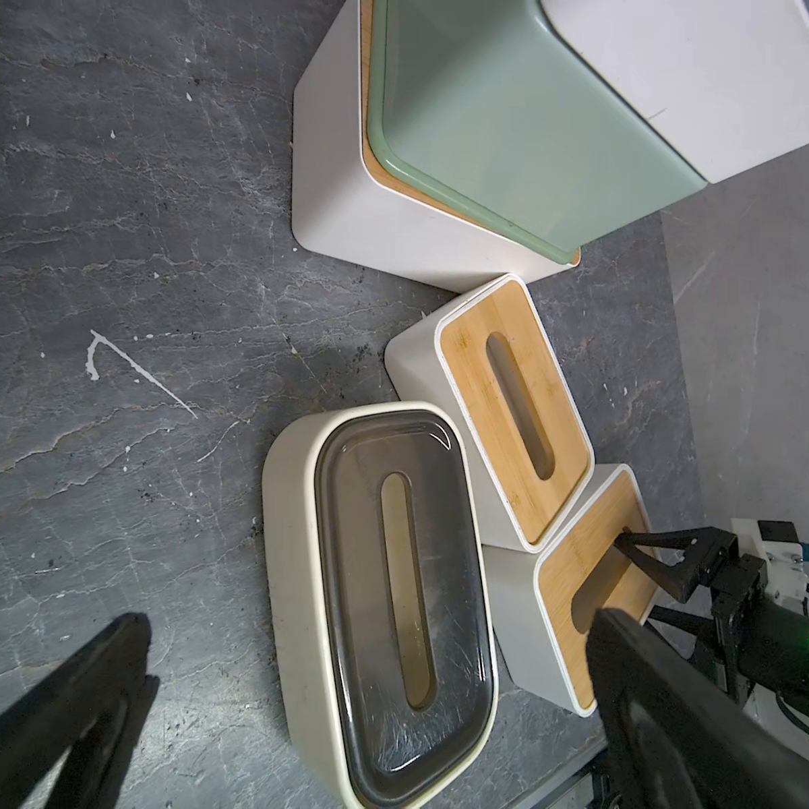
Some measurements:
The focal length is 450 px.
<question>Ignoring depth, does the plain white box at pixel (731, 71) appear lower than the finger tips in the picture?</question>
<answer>no</answer>
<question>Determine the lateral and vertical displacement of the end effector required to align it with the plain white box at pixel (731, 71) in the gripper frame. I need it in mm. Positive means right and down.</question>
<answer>156, -114</answer>
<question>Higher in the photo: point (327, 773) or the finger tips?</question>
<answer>the finger tips</answer>
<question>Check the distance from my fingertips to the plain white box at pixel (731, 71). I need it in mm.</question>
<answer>258</answer>
